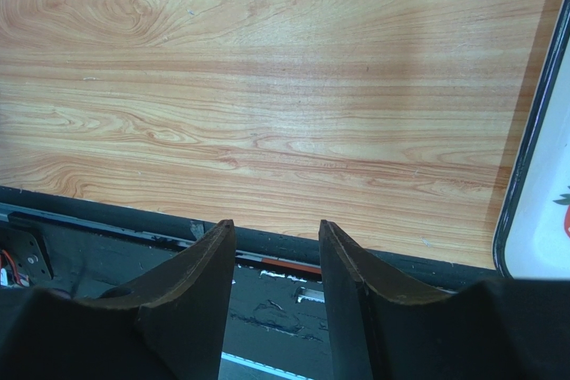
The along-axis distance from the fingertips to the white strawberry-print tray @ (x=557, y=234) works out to 23 millimeters.
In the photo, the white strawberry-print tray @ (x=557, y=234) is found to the right of the gripper.
